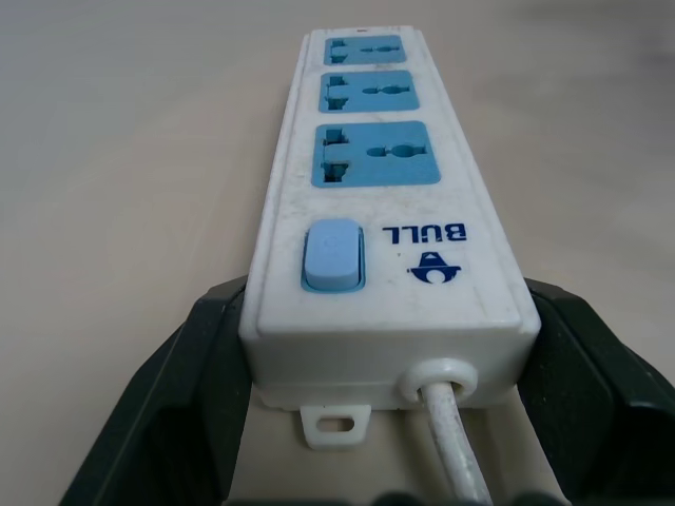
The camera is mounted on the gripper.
In the real world, how wide is the switch? Answer: 1.1 centimeters.
how far between the charger at <387, 300> and the switch at <333, 253> Answer: 1.4 centimeters.
